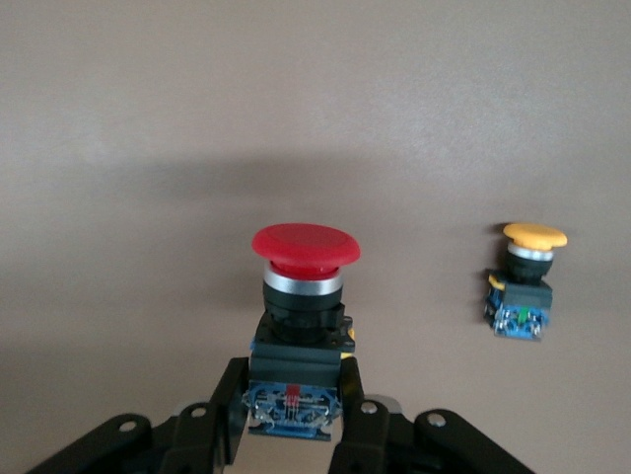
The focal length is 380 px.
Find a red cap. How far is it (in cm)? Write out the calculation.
Position in the image: (301, 251)
Endpoints: (255, 251), (360, 251)
Size in pixels = 360 - 255 = 105 px
Real size ~ 3.8 cm
Distance = focal length * real size / size in pixels = 380 * 3.8 / 105 = 13.8 cm
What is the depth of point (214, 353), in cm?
32.4
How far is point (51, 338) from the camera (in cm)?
33.7
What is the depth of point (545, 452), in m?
0.314
